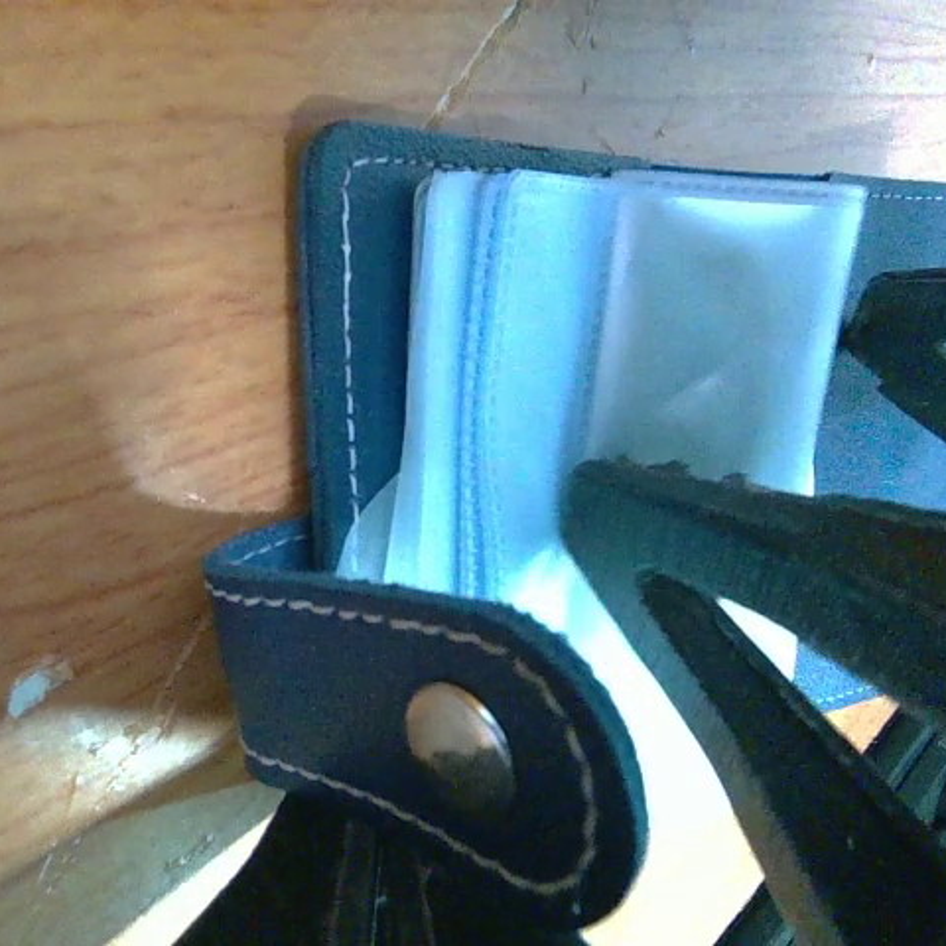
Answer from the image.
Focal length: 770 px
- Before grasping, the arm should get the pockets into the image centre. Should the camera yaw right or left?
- right
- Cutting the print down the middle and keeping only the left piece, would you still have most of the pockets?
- no
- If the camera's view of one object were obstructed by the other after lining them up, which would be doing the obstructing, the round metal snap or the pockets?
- the round metal snap
